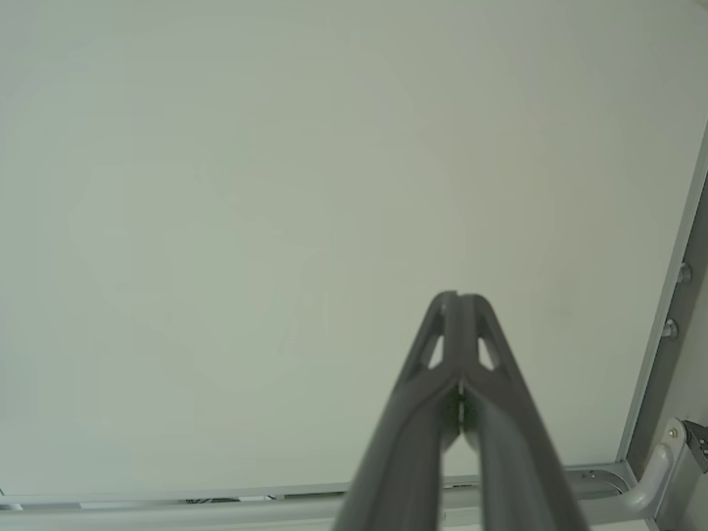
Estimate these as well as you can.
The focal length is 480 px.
range the surface at [607, 521] to the surface at [385, 366]: 45.5 centimetres
depth reading for the surface at [637, 447]: 90.3 centimetres
line length the surface at [71, 275] to the surface at [534, 178]: 64.9 centimetres
